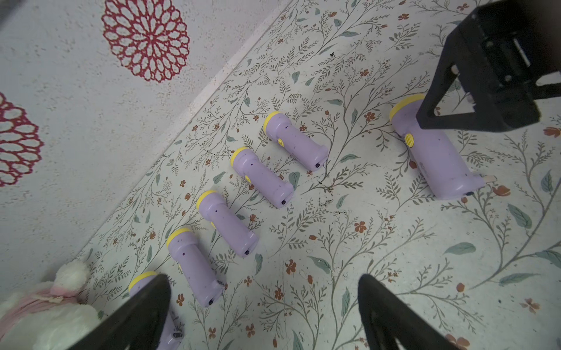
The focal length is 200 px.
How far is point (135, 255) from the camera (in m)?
0.418
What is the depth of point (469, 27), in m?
0.133
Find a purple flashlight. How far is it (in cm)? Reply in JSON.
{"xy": [207, 288], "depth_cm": 27.9}
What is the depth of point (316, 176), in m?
0.307
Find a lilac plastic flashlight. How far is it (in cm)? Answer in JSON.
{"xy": [310, 153], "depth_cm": 29.0}
